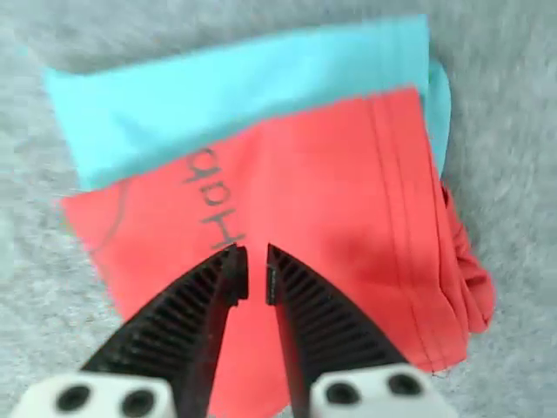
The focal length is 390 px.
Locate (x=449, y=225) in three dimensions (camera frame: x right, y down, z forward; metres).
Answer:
(0.074, 0.009, 0.166)

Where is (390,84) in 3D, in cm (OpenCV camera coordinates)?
(4.8, -5.0, 16.4)

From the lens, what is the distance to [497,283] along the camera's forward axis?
0.228m

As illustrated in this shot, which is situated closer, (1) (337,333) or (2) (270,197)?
(1) (337,333)

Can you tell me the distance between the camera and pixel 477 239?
22.0cm

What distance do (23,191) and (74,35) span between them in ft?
0.269

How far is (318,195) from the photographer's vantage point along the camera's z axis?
167 mm

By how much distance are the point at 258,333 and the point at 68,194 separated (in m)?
0.119

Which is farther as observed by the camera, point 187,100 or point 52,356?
point 52,356

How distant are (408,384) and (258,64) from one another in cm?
13.2

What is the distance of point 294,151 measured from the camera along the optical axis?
162 mm

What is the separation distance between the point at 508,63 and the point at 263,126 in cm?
12.6

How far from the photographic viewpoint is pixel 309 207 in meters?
0.170

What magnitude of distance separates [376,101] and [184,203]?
90mm

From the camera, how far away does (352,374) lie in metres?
0.079

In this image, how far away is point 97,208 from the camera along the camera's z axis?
171 mm

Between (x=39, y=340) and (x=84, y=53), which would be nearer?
(x=84, y=53)

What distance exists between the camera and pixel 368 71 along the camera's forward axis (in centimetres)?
16.4

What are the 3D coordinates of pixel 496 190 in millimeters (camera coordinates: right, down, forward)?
(119, -7, 211)

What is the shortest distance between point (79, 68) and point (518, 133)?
0.216 m

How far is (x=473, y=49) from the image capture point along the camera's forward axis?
0.619ft

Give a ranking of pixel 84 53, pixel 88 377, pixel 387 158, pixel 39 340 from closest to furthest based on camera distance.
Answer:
pixel 88 377 → pixel 387 158 → pixel 84 53 → pixel 39 340

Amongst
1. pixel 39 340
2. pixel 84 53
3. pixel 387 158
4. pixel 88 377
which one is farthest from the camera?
pixel 39 340
